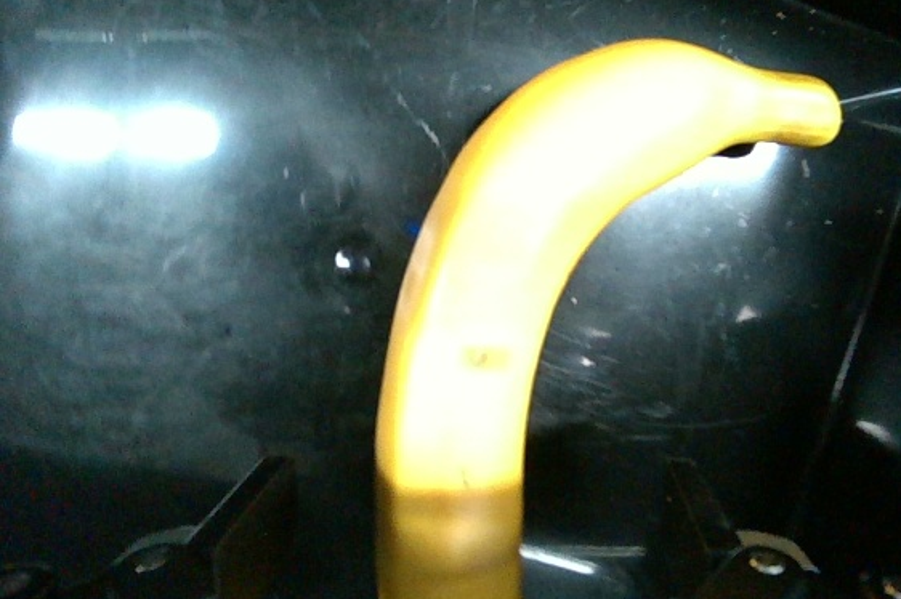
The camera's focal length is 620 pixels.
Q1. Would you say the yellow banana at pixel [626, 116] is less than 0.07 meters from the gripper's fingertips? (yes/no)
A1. no

